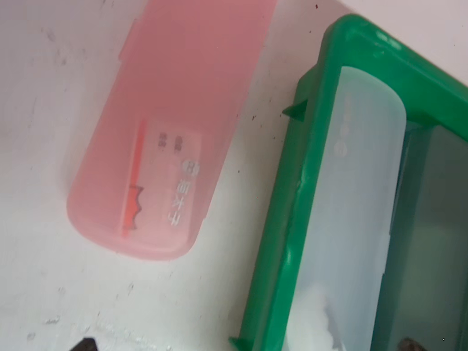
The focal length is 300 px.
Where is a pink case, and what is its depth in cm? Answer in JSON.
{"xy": [151, 165], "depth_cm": 17.5}
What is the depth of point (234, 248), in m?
0.210
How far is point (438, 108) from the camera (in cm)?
22.4
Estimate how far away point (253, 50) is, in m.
0.207
